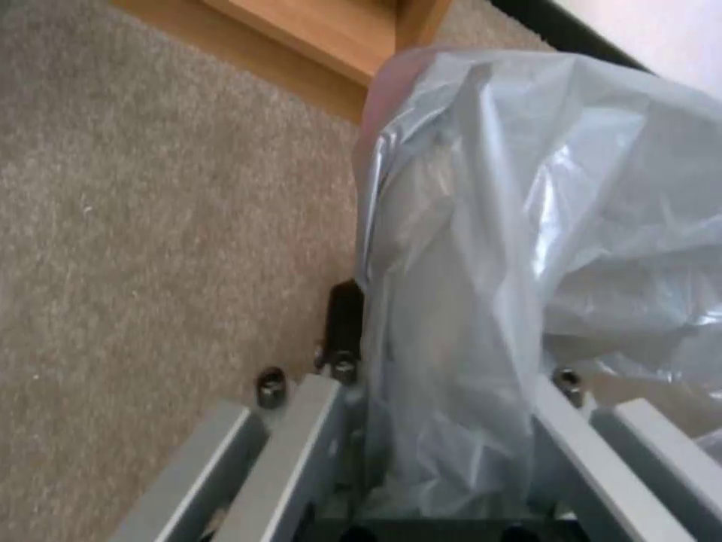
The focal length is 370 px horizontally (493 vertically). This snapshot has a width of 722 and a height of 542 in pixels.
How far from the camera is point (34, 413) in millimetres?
264

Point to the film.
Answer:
(481,248)

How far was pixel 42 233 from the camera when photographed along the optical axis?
0.29m

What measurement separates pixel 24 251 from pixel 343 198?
279mm

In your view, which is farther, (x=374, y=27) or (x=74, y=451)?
(x=374, y=27)

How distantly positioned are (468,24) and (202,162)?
18.40 inches

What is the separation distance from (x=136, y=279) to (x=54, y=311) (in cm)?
5.8

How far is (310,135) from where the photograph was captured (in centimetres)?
41.6

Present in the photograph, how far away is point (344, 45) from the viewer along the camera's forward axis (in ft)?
1.22

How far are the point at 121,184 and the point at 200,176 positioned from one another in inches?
2.60

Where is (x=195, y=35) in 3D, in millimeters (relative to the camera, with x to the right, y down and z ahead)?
(-170, -181, 371)

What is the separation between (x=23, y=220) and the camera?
290 millimetres

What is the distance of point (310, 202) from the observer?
0.40 m

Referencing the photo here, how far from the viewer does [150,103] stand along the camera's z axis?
351mm

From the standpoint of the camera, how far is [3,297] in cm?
27.4

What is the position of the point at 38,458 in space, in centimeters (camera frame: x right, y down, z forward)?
(-23.0, 9.9, 25.8)

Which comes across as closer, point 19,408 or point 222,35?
point 19,408

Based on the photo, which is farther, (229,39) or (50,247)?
(229,39)
